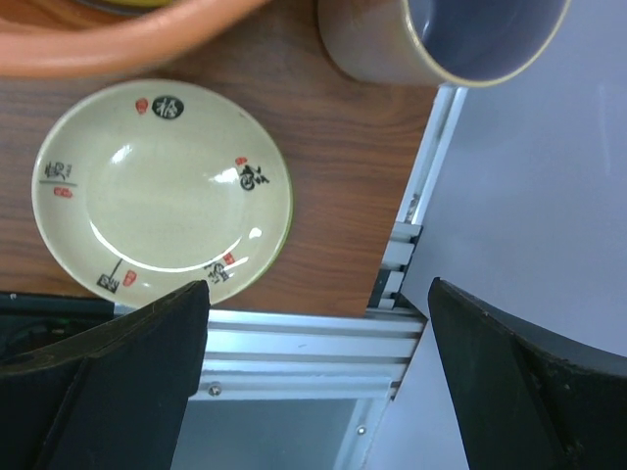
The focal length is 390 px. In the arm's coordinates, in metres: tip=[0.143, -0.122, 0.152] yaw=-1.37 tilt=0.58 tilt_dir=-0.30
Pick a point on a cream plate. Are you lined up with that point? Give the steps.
Cream plate: at (162, 188)
Going straight down, the gripper lands at: (262, 199)
Error right in the image ≈ -0.064 m
Error up in the image ≈ 0.012 m
Image right, in the arm's axes = (cos(yaw), sin(yaw)) = (cos(-1.37), sin(-1.37)) = (0.199, -0.980)
Image up, in the arm's axes = (-sin(yaw), cos(yaw)) = (0.980, 0.199)
Move = error right × image right + error up × image up = -0.064 × (0.199, -0.980) + 0.012 × (0.980, 0.199) = (-0.001, 0.065) m
Goal = tip + move = (0.143, -0.122) + (-0.001, 0.065) = (0.142, -0.057) m
Distance to move = √((-0.001)² + 0.065²) = 0.065 m
Lined up (within 0.02 m)? 0.065 ≥ 0.02, so no
